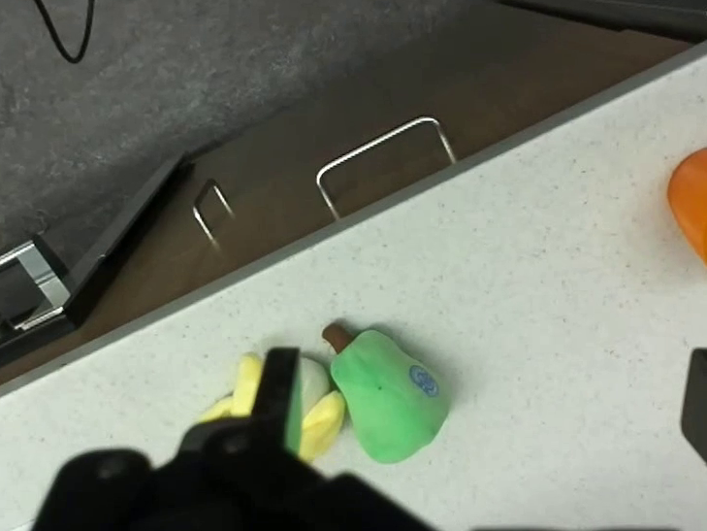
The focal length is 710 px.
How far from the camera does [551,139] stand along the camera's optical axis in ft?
1.42

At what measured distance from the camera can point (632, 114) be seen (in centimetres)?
42.8

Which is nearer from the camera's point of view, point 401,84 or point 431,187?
point 431,187

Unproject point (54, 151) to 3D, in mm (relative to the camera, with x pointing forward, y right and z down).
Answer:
(1357, -569, -216)

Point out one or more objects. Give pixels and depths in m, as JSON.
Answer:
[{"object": "banana", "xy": [320, 424], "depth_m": 0.462}]

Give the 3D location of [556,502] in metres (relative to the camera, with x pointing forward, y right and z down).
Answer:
(0.544, 0.156, 0.182)

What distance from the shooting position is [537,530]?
9.8cm

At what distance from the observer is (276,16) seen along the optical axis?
4.117ft

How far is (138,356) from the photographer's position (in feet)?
1.61

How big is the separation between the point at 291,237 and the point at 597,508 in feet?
1.04

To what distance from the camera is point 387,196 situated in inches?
18.69

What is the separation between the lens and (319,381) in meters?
0.47

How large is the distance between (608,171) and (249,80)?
964 mm

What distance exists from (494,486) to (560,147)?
0.26 metres

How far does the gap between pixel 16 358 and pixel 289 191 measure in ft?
0.97

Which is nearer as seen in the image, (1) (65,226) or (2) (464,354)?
(2) (464,354)

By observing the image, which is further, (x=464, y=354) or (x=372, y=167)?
(x=372, y=167)

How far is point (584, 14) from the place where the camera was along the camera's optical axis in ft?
2.37
